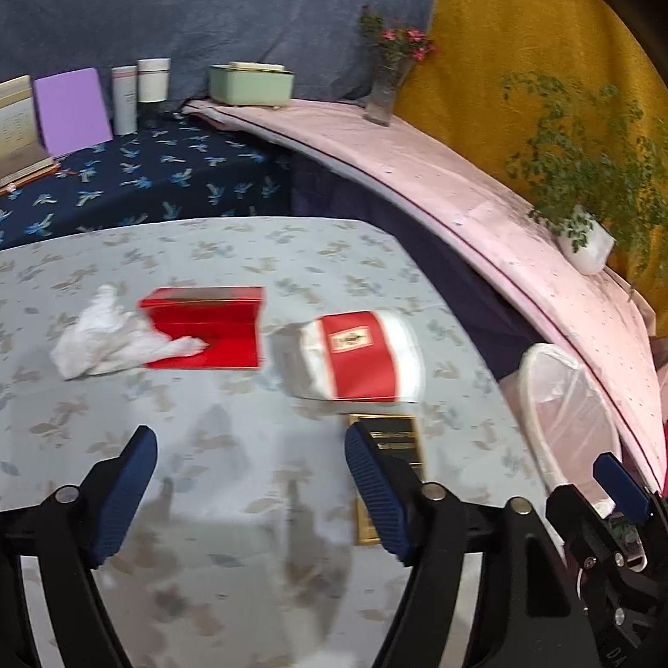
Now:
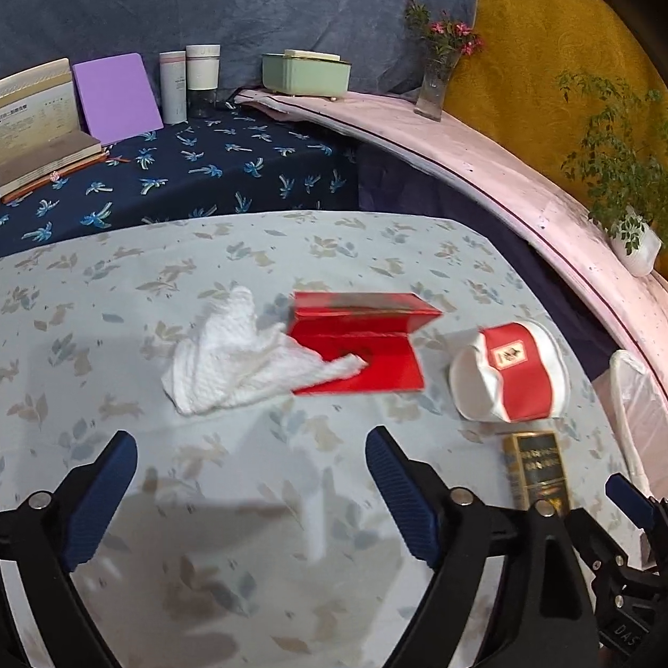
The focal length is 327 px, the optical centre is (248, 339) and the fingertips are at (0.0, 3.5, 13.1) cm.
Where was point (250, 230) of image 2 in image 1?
[146, 238]
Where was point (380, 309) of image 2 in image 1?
[203, 299]
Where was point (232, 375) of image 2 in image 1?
[96, 351]
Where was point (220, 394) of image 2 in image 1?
[87, 364]
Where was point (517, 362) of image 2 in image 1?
[357, 346]
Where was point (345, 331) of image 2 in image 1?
[198, 319]
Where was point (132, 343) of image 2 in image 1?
[42, 329]
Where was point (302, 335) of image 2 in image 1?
[162, 322]
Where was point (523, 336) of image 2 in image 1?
[369, 322]
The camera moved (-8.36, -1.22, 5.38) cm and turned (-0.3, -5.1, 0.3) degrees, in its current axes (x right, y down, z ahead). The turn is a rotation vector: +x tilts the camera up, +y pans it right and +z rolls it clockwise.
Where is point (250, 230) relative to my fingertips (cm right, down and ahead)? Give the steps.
In image 1: (146, 238)
Lens distortion: too large to triangulate
Depth by eye ≈ 29.3 cm
Right of the camera ≈ 0.2 cm
Down from the camera ≈ -10.1 cm
Offset = (right, down, depth) - fingertips = (0.2, -10.1, 29.3) - (0.0, 3.5, 13.1) = (0.2, -13.6, 16.2) cm
Between the fingers? no
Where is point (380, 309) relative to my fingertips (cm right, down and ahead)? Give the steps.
In image 1: (203, 299)
Lens distortion: small
Corrected for the turn = (203, 299) rotated by (0.3, 5.1, -0.3) degrees = (232, 298)
Shift in x = 232 - 380 = -148 px
Pixels from centre = 232 - 248 = -16 px
Depth = (focal length * move right - pixels from centre * move ahead) / shift = (327 * (-8.36) - (-16) * 5.38) / (-148) = (-2733.72 - (-86.08)) / (-148) = -2647.64 / (-148) = 17.9 cm
Right of the camera ≈ 7.6 cm
Down from the camera ≈ -1.8 cm
Offset = (right, down, depth) - fingertips = (7.6, -1.8, 17.9) - (0.0, 3.5, 13.1) = (7.6, -5.3, 4.8) cm
Between the fingers? no
